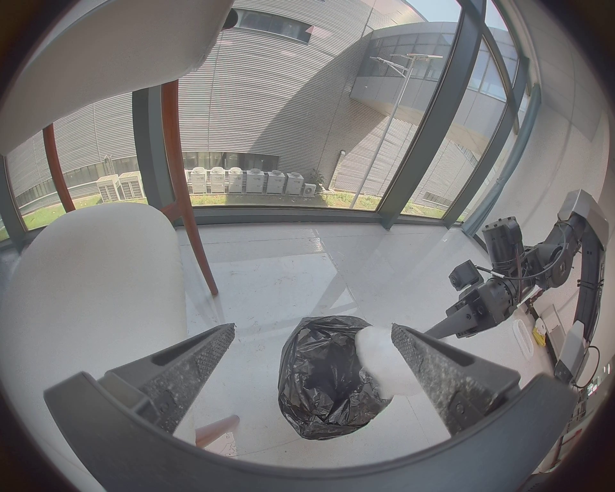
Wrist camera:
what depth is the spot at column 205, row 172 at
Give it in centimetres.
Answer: 68.8 cm, roughly.
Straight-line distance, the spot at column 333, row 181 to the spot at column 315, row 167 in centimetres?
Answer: I'd say 16.1 cm.
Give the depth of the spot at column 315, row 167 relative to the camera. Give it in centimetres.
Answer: Estimated at 88.4 cm.
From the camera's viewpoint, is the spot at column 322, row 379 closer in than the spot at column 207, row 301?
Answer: Yes.
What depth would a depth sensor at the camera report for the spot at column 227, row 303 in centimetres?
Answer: Close to 54.9 cm.
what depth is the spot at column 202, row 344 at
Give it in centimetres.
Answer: Roughly 6.4 cm from the viewpoint.
